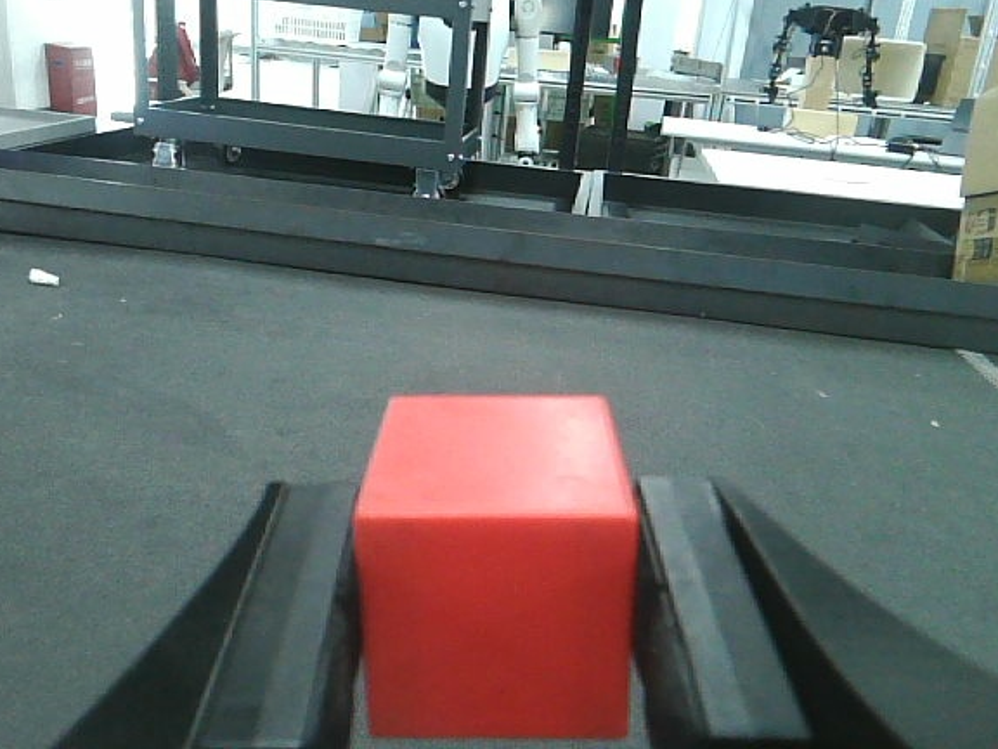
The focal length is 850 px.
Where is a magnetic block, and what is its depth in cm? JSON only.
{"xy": [496, 507], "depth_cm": 9.6}
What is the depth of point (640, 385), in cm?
79.6
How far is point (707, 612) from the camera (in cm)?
8.6
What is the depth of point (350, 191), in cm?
124.3
